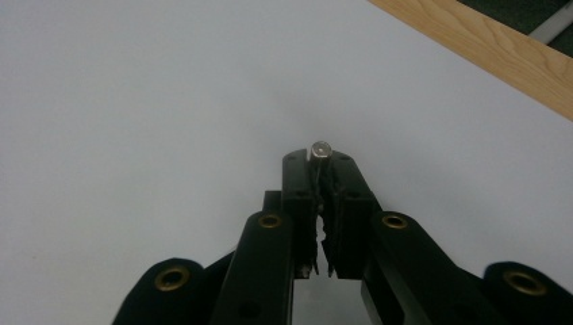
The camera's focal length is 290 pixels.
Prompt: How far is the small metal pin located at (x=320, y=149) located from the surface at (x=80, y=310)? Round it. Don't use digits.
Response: thirteen centimetres

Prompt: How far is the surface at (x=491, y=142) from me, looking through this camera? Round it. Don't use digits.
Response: sixteen centimetres

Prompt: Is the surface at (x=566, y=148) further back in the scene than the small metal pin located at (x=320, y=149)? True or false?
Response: true

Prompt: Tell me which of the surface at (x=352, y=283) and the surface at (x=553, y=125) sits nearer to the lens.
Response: the surface at (x=352, y=283)

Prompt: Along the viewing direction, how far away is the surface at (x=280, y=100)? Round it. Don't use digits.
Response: eighteen centimetres

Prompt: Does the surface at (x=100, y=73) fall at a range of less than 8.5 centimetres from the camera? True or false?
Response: false

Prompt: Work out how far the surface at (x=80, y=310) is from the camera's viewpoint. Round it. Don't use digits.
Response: thirteen centimetres

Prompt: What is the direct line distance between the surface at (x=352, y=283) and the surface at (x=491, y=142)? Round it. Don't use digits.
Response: eleven centimetres

